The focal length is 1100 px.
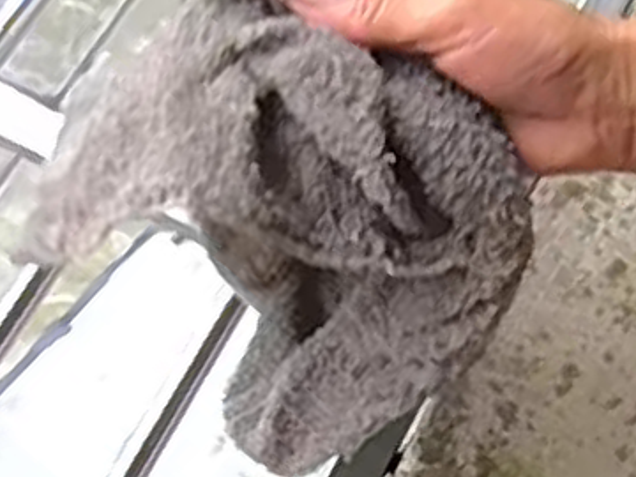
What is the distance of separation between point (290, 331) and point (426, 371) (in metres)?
0.06

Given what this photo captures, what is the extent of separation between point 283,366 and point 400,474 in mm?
113

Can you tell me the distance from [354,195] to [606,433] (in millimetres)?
205

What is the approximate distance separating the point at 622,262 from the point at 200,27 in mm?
259

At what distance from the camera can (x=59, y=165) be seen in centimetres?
40.5

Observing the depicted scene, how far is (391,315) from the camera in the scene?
0.40 metres

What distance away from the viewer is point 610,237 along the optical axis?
53.7 centimetres

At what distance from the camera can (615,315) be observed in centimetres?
51.8

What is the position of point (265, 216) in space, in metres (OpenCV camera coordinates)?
(-0.016, -0.007, 0.351)

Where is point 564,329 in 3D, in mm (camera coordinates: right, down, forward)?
(118, 43, 516)

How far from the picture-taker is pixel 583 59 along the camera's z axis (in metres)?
0.35

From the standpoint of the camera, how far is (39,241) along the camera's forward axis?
1.297 ft

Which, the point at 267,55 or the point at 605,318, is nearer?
the point at 267,55

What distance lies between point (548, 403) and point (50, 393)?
2260mm

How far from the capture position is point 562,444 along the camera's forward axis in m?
0.49

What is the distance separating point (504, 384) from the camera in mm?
509

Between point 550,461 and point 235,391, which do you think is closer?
point 235,391

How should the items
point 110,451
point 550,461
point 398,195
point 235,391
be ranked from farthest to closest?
1. point 110,451
2. point 550,461
3. point 235,391
4. point 398,195

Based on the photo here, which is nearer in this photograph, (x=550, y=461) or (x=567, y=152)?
(x=567, y=152)

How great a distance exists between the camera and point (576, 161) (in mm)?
377

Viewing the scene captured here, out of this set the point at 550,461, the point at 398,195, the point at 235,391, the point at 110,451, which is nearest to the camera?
the point at 398,195

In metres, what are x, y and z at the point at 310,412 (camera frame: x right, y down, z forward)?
(-0.003, 0.067, 0.417)

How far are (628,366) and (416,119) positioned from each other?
0.21 m
